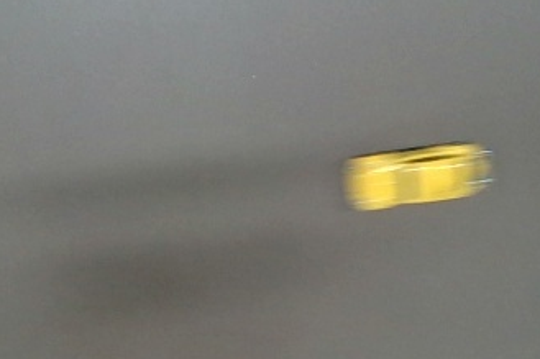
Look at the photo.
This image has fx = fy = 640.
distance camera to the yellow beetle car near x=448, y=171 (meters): 0.538
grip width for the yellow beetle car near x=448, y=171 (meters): 0.048
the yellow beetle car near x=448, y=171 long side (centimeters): 12.6
